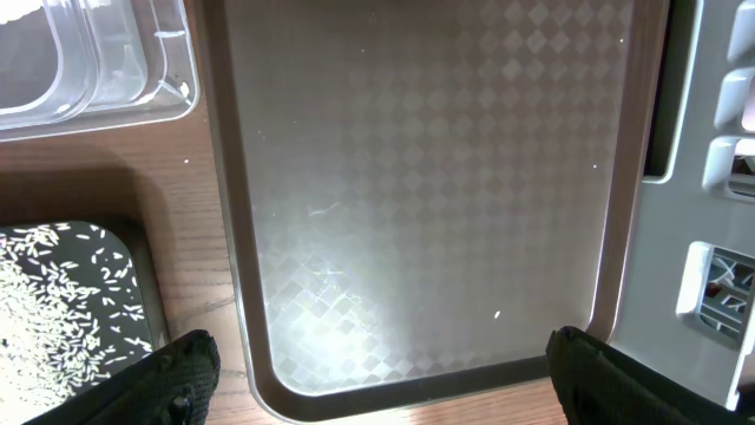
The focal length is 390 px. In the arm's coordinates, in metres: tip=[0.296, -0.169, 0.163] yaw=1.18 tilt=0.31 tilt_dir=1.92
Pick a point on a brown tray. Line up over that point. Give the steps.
Brown tray: at (426, 122)
Where the gripper would land: (319, 202)
Offset right in the picture ≈ 0.072 m
Offset up in the picture ≈ 0.052 m
Picture right, in the arm's axes = (cos(yaw), sin(yaw)) = (cos(1.18), sin(1.18)) = (0.381, 0.925)
Picture up, in the arm's axes = (-sin(yaw), cos(yaw)) = (-0.925, 0.381)
Move = offset right × picture right + offset up × picture up = 0.072 × (0.381, 0.925) + 0.052 × (-0.925, 0.381) = (-0.021, 0.086) m
Target = tip + move = (0.296, -0.169) + (-0.021, 0.086) = (0.275, -0.083) m
Length of the move = √((-0.021)² + 0.086²) = 0.089 m
Lined up before the move (within 0.02 m)? 0.089 ≥ 0.02, so no
